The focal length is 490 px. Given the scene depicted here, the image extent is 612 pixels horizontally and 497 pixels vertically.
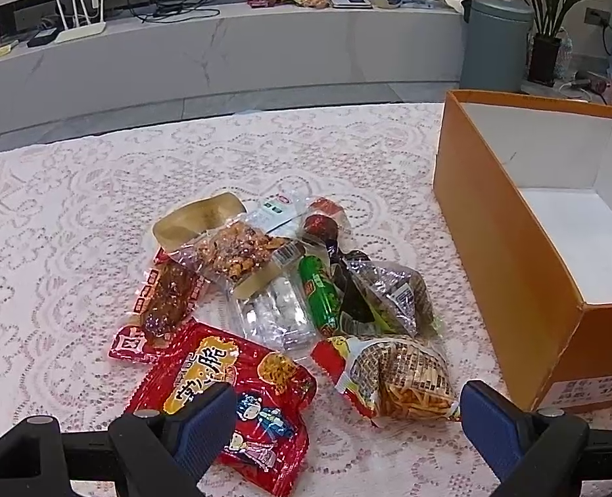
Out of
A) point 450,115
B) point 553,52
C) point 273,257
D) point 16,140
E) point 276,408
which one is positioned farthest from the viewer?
point 553,52

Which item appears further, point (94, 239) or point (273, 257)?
point (94, 239)

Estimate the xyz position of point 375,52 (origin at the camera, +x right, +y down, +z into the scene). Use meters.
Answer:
(0.246, -0.734, 1.719)

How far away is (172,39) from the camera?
5.168ft

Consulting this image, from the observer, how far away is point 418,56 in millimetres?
1740

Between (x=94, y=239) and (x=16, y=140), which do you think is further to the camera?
(x=16, y=140)

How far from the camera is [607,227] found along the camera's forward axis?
46.0 centimetres

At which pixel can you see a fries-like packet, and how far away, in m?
(399, 374), 0.275 m

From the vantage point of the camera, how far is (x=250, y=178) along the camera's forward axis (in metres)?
0.53

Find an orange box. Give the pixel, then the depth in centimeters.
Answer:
(530, 308), 28.5 centimeters

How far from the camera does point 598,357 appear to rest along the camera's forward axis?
255 mm

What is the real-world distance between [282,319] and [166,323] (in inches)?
3.44

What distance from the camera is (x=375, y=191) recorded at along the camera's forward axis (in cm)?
50.7

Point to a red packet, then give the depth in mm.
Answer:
(271, 399), 287 mm

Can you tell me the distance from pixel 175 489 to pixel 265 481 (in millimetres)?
211

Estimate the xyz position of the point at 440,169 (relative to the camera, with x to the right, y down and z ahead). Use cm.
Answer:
(13.5, -8.1, 47.9)

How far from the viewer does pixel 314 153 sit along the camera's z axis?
1.875ft

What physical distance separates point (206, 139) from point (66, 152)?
203 mm

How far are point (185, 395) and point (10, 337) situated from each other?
19.2 cm

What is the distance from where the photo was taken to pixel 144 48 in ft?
5.17
